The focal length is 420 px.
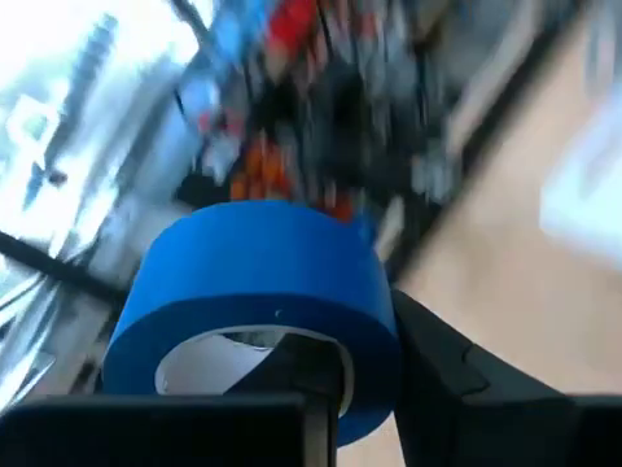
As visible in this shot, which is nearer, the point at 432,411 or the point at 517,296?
the point at 432,411

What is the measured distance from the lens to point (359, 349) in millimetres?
79

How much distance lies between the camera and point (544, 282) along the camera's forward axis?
1.296 feet

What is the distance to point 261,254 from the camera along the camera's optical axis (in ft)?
0.273

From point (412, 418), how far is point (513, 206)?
48.1 cm

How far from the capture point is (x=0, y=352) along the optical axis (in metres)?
3.255

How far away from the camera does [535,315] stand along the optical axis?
15.09 inches

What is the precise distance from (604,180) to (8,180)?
3.370 meters

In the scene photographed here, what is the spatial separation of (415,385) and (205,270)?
4.4 centimetres

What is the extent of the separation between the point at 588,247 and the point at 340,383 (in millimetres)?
386

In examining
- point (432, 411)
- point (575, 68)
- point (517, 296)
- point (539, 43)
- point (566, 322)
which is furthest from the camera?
point (539, 43)

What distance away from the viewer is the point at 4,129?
274.8 centimetres

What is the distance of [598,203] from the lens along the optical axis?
0.329 meters

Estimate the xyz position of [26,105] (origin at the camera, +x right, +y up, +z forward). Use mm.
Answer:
(-1854, 832, 2748)

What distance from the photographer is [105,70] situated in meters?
2.789

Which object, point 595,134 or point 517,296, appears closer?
point 595,134

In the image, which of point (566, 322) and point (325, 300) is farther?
point (566, 322)

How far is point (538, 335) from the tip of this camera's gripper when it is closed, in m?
0.331

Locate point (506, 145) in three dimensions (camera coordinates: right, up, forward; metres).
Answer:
(0.275, 0.123, 0.587)

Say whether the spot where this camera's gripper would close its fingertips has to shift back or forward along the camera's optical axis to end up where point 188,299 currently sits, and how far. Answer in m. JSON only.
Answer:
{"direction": "back", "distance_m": 0.034}

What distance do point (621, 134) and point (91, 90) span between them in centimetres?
312.6

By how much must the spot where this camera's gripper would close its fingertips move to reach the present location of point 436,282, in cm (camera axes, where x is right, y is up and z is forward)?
(15.8, -4.7, 45.8)

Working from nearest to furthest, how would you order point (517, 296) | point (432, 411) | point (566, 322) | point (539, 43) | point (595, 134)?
point (432, 411) < point (595, 134) < point (566, 322) < point (517, 296) < point (539, 43)

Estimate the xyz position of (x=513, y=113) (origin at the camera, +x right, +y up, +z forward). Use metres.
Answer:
(0.299, 0.177, 0.614)

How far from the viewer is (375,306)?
8.0cm

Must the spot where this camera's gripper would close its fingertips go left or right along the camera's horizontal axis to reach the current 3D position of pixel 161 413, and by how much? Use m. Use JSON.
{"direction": "left", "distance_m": 0.025}

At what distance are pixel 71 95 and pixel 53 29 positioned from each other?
407 millimetres
